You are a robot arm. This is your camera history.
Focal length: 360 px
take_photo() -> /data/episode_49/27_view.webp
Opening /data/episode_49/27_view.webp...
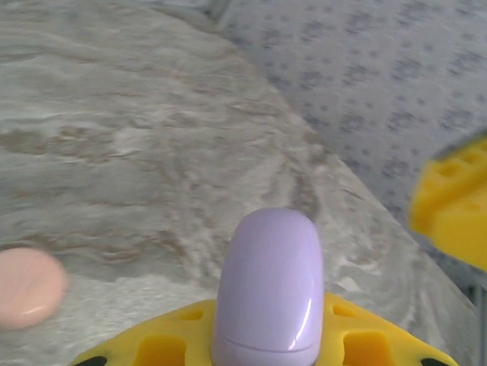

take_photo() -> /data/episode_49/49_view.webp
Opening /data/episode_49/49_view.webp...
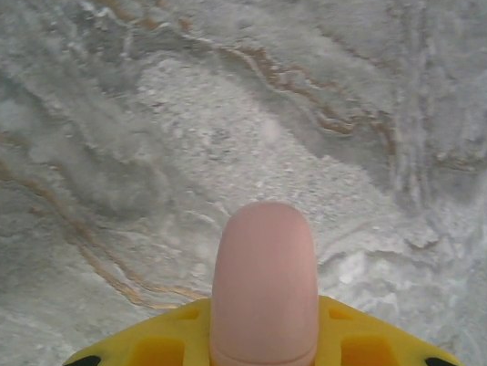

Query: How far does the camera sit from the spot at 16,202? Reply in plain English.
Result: From the lens, the spot at 16,202 is about 11.8 centimeters away.
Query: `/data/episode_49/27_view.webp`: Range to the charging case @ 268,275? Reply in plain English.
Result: The depth of the charging case @ 268,275 is 6.3 centimeters.
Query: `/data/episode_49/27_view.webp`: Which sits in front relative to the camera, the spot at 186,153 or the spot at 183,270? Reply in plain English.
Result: Between the spot at 186,153 and the spot at 183,270, the one that comes first in depth is the spot at 183,270.
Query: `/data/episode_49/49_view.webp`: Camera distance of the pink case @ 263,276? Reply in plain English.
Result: The depth at the pink case @ 263,276 is 6.2 centimeters.
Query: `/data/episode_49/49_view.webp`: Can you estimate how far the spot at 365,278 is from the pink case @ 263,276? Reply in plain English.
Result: Measured in 3D, the distance from the pink case @ 263,276 to the spot at 365,278 is 16.6 centimeters.
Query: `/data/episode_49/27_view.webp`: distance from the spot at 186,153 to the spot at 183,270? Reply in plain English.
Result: Measured point to point, the spot at 186,153 and the spot at 183,270 are 14.3 centimeters apart.
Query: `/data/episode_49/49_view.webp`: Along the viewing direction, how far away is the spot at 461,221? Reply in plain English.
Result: The range from the camera to the spot at 461,221 is 27.3 centimeters.
